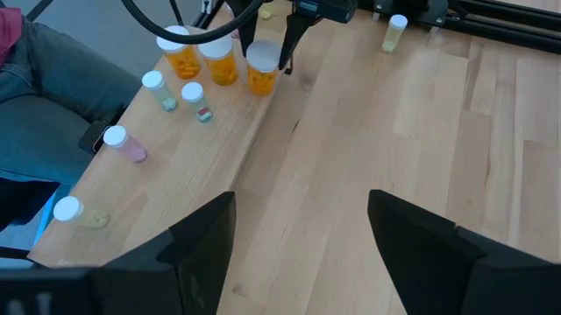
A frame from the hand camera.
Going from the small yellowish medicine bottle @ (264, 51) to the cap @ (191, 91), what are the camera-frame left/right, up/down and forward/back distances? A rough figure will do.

9 cm left, 5 cm down, 1 cm back

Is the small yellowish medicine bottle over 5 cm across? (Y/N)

N

